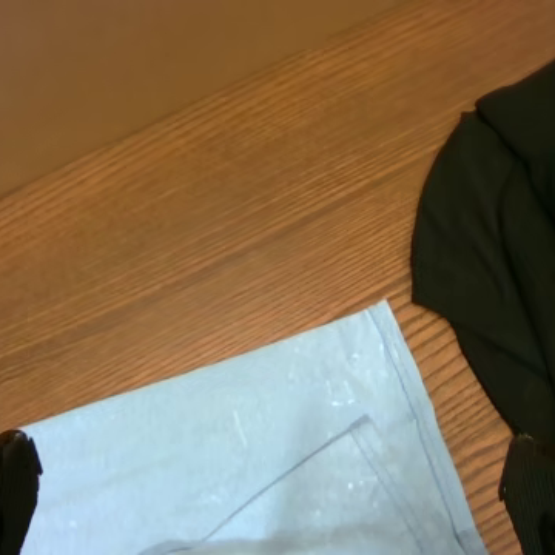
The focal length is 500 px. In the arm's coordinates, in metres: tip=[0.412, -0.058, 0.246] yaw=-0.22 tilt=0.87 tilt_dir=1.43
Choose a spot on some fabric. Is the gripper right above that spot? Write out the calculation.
Fabric: at (272, 454)
Spot straight below the gripper: (307, 494)
Error right in the picture ≈ -0.023 m
Error up in the picture ≈ 0.026 m
Picture right, in the arm's axes = (cos(yaw), sin(yaw)) = (cos(-0.22), sin(-0.22)) = (0.976, -0.218)
Picture up, in the arm's axes = (-sin(yaw), cos(yaw)) = (0.218, 0.976)
Move = error right * picture right + error up * picture up = -0.023 * (0.976, -0.218) + 0.026 * (0.218, 0.976) = (-0.017, 0.030) m
Goal = tip + move = (0.412, -0.058) + (-0.017, 0.030) = (0.395, -0.028) m
Distance to move = sqrt((-0.017)^2 + 0.030^2) = 0.034 m
Lined up (within 0.02 m)? 0.034 >= 0.02, so no
